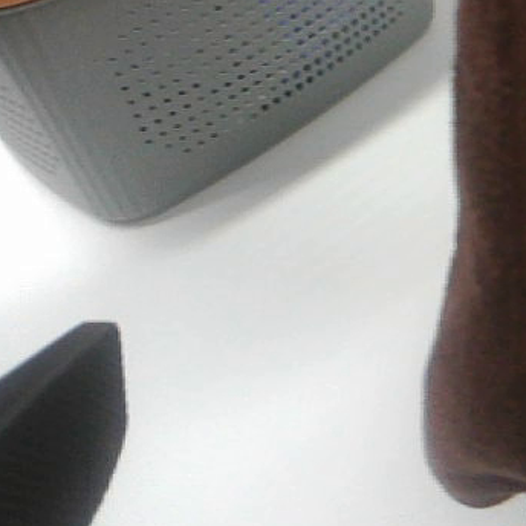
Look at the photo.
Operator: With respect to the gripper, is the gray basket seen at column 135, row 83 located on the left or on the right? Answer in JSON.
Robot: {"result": "left"}
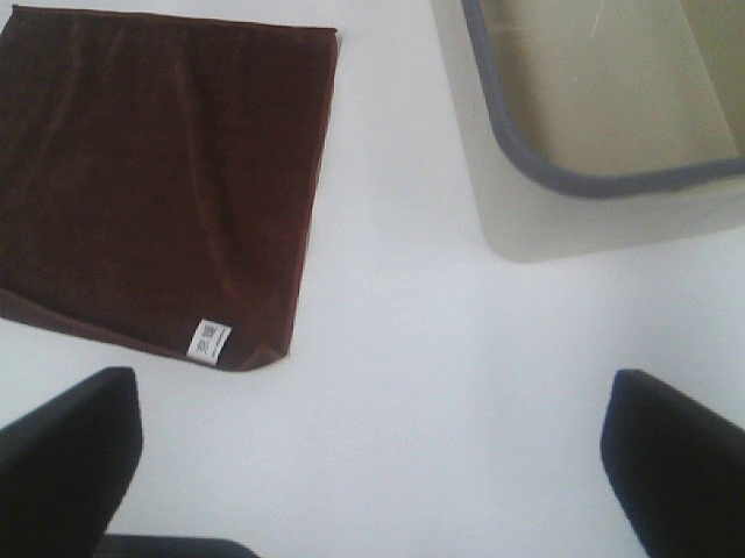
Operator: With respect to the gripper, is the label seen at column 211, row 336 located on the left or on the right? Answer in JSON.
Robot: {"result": "left"}
